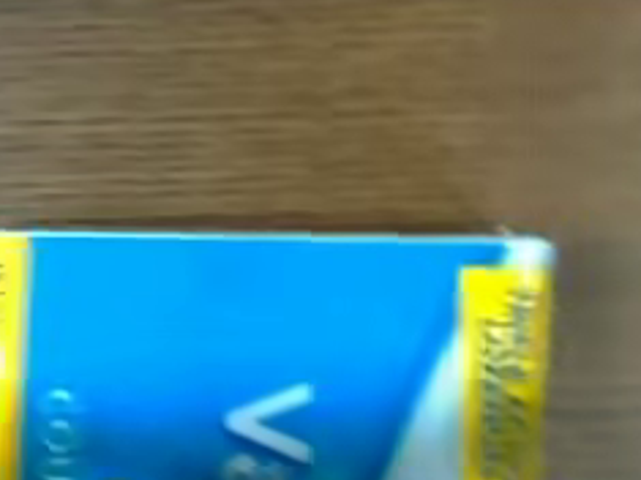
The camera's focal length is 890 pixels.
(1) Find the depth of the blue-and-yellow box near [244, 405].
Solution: 11.5 centimetres
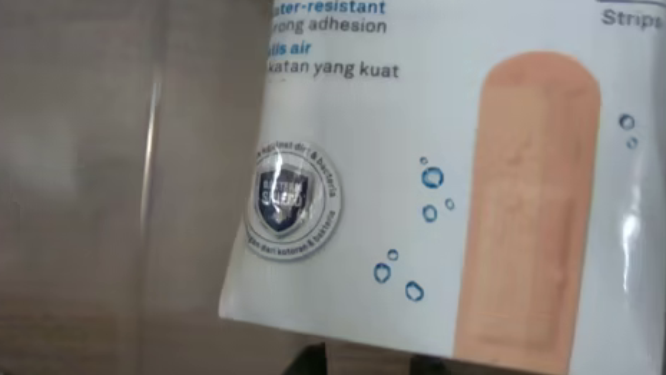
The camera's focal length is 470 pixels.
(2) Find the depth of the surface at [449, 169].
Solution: 7.8 centimetres
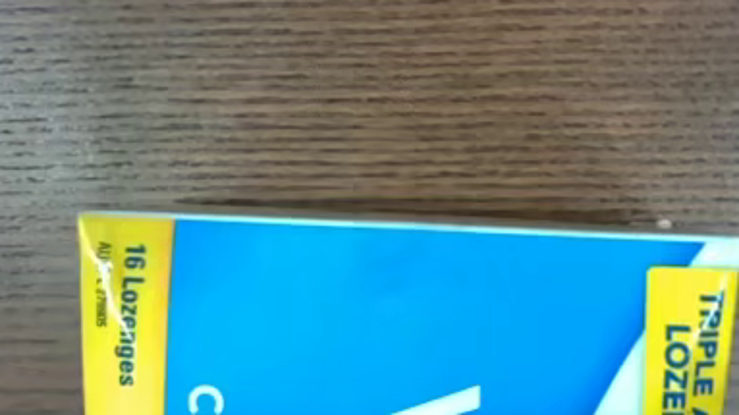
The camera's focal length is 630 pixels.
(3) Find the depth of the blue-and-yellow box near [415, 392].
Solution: 7.3 centimetres
